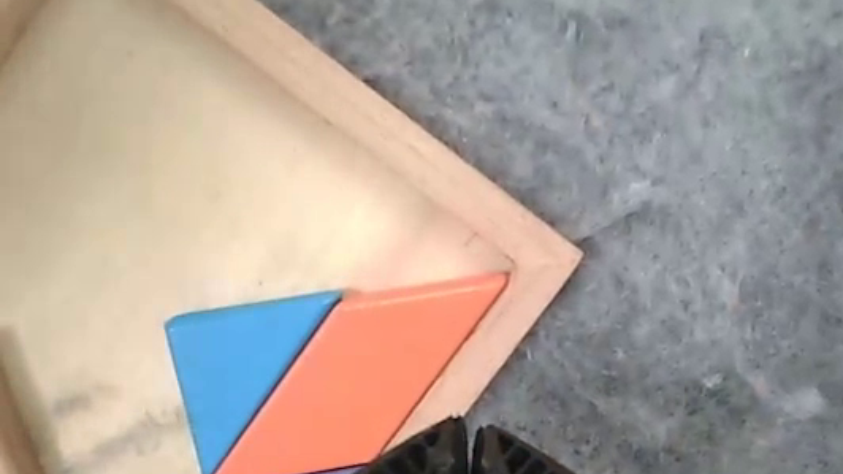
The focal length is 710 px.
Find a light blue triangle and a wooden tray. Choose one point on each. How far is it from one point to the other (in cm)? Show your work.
Light blue triangle: pixel (233, 352), depth ≈ 14.4 cm
Wooden tray: pixel (195, 162), depth ≈ 14.4 cm
Offset in the image plane ≈ 3.9 cm
Depth offset = 14.4 - 14.4 = 0.0 cm
Straight-line distance = √(offset in the image plane² + depth offset²) = √(3.9² + 0.0²) = 3.9 cm
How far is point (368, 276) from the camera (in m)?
0.152
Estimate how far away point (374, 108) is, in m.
0.146
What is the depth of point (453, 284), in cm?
15.1
